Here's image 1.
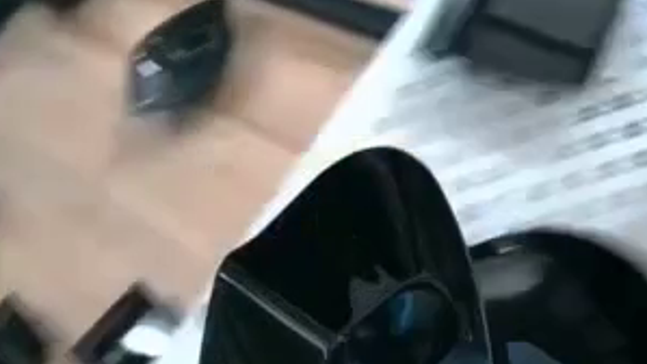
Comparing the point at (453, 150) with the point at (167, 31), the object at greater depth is the point at (167, 31).
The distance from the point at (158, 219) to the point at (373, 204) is 37.7 cm.
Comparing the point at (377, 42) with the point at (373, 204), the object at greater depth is the point at (377, 42).
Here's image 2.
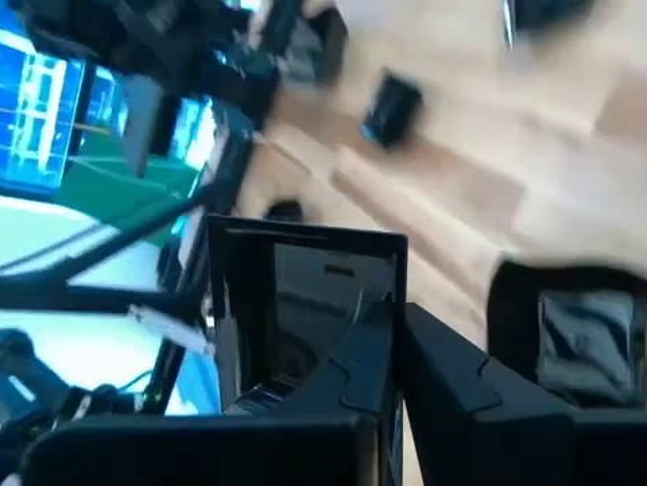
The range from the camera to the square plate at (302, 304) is 12.4 cm.
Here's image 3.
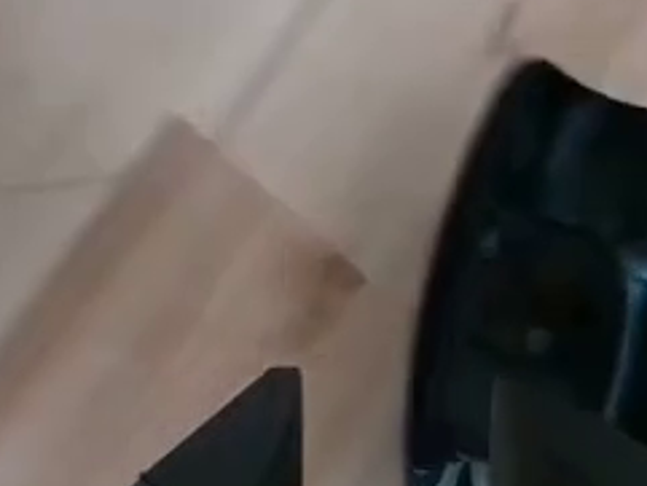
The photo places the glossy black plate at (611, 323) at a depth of 15.6 cm.
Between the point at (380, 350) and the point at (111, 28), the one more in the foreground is the point at (111, 28).
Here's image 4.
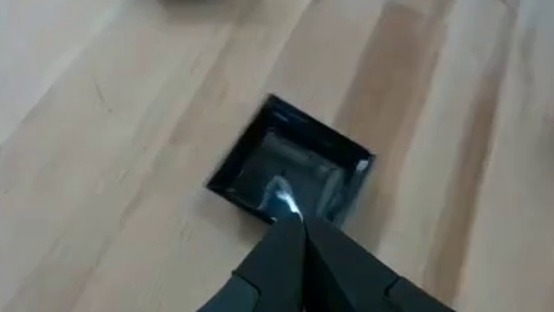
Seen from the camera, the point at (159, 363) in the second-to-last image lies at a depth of 13.9 cm.
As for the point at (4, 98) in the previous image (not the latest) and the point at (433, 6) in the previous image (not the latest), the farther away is the point at (433, 6) in the previous image (not the latest).
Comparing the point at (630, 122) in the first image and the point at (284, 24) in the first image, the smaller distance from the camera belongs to the point at (630, 122) in the first image.
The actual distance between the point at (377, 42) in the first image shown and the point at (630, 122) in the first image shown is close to 29.8 cm.
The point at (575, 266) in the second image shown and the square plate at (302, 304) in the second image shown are 18.1 cm apart.
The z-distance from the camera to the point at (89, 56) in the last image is 24.6 cm.
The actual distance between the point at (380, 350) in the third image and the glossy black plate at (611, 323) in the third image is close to 4.2 cm.
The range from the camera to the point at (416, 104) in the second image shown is 38.1 cm.
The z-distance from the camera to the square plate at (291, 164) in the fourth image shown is 23.7 cm.
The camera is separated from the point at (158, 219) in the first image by 49.7 cm.
